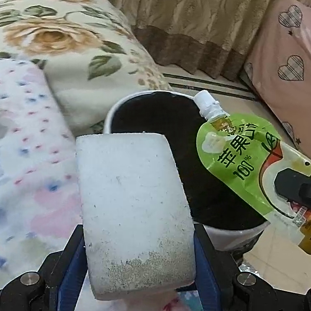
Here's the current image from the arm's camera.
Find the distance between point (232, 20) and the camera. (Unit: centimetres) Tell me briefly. Roughly 156.6 centimetres.
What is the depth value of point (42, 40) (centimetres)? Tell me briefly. Looks like 39.1 centimetres.
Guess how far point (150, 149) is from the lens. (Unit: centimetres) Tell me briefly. Roughly 12.8 centimetres.
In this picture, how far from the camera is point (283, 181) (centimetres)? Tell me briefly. 15.6 centimetres.
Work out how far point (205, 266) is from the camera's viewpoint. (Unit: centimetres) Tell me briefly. I'd say 8.6 centimetres.
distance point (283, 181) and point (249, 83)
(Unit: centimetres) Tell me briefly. I get 188.9 centimetres.
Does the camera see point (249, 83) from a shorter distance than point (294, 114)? no
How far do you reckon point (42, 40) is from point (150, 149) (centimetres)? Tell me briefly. About 38.2 centimetres, straight-line.
